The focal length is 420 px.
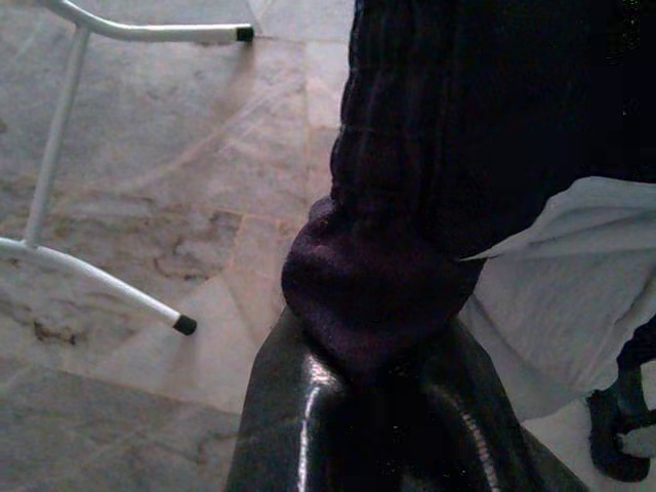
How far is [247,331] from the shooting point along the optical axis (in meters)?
0.66

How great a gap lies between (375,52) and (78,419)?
0.82 m

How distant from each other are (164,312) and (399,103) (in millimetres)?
652

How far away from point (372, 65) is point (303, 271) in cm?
3.3

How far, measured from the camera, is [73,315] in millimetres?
707

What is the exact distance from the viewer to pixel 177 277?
0.69 m

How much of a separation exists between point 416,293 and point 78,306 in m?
0.79

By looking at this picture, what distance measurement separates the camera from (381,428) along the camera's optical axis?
61 mm

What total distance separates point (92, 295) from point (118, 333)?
8.0cm

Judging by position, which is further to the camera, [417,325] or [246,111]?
[246,111]

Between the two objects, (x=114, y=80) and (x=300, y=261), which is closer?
(x=300, y=261)

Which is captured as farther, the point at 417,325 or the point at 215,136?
the point at 215,136

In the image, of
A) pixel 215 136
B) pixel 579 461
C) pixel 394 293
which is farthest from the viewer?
pixel 215 136

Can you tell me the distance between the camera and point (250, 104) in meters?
0.70

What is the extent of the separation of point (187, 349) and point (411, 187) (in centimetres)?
67.8

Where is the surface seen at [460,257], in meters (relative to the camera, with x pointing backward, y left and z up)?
(-0.066, -0.021, -0.002)

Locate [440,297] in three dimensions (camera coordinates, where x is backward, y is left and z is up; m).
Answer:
(-0.063, -0.017, -0.008)

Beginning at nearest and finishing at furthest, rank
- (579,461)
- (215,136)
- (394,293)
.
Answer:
(394,293) → (579,461) → (215,136)

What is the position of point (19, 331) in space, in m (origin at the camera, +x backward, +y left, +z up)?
(-0.718, 0.536, -0.146)

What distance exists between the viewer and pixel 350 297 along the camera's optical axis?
2.46 inches

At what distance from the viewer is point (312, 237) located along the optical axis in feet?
0.22

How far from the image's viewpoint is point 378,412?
0.06m

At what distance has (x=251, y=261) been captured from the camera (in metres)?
0.67
